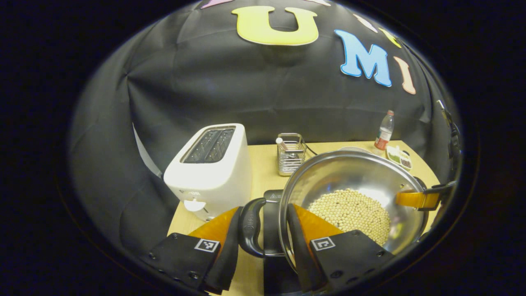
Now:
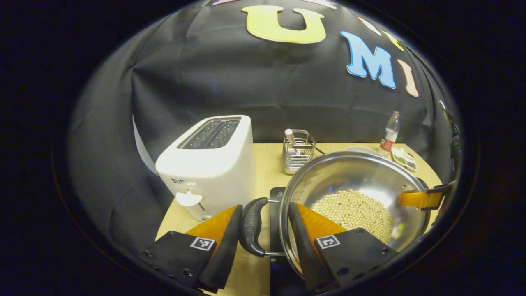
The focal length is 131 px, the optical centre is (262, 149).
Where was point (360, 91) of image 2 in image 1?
[354, 91]
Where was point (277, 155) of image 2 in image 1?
[272, 157]
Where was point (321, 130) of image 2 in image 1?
[315, 130]
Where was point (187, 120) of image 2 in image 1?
[185, 126]
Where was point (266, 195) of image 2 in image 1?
[262, 195]
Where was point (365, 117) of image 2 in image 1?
[360, 116]
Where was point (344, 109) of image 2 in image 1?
[338, 109]
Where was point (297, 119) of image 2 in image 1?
[292, 121]
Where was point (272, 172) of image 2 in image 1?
[267, 173]
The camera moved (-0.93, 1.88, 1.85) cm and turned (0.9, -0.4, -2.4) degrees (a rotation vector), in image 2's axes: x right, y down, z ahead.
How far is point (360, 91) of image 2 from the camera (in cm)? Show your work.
Match in image 1: (354, 91)
Lens distortion: too large to triangulate
Depth ≈ 39.1 cm
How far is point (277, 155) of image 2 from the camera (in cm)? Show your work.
Match in image 1: (272, 157)
Lens distortion: small
Without the rotation = (272, 157) rotated by (-0.9, 0.4, 2.4) degrees = (273, 160)
Shift in y = 160 − 155 = 5 px, too small to triangulate
Depth ≈ 48.1 cm
